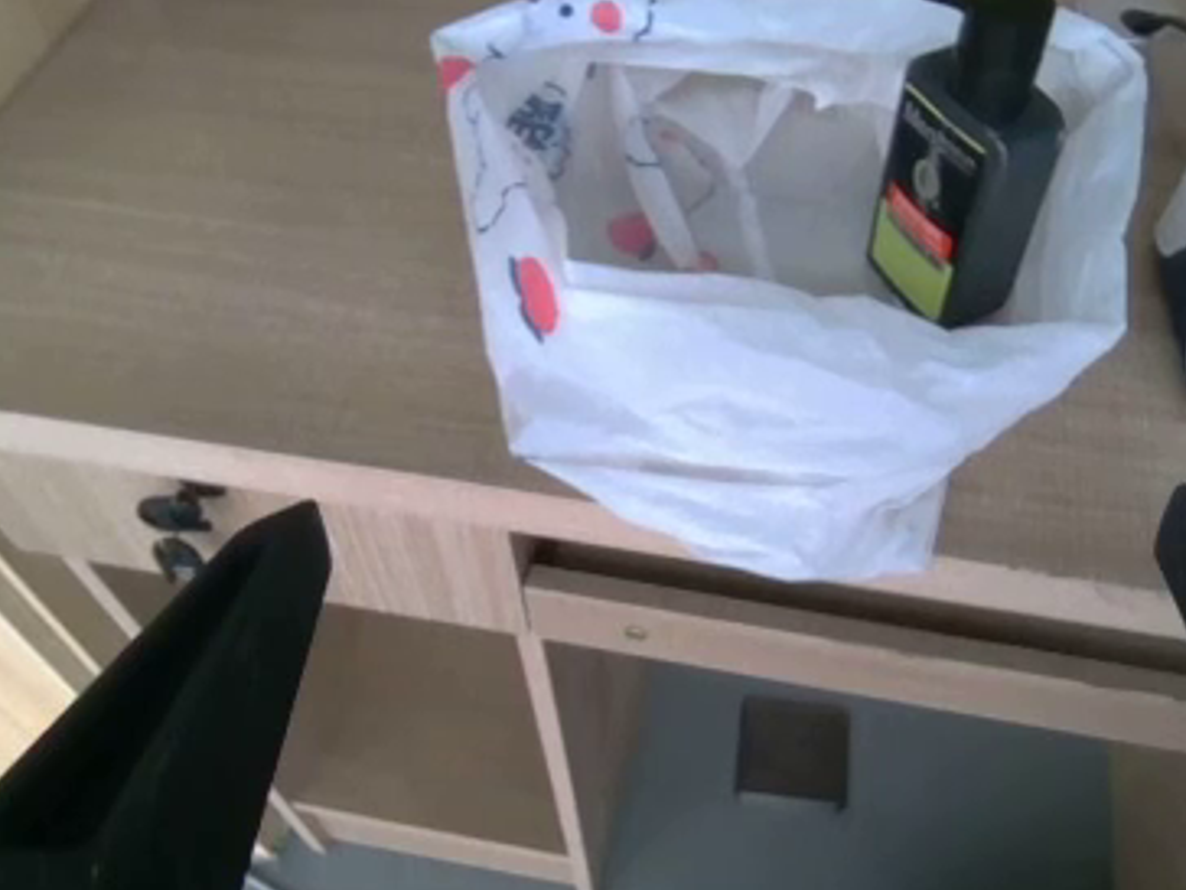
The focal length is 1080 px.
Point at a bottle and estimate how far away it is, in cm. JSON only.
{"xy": [982, 128], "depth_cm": 38.5}
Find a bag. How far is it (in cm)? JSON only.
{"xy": [737, 396], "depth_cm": 35.0}
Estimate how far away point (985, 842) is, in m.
1.069
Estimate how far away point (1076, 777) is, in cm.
110.9
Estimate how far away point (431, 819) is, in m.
0.964
